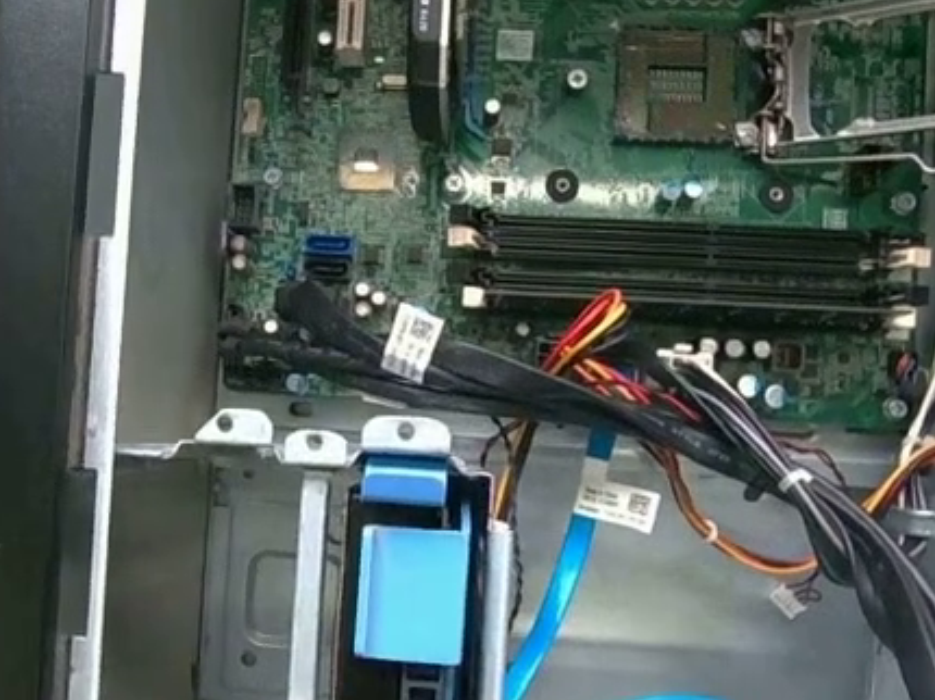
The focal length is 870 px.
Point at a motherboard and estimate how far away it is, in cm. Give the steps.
Location: (649, 129)
Endpoints: (237, 144), (913, 159)
Apparent size = sqrt((913 - 237)**2 + (159 - 144)**2) = 676 px
True size ~ 23.4 cm
Depth = focal length * true size / apparent size = 870 * 23.4 / 676 = 30.1 cm
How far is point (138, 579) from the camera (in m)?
0.252
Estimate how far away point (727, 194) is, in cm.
30.4
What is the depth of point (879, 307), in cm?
28.4
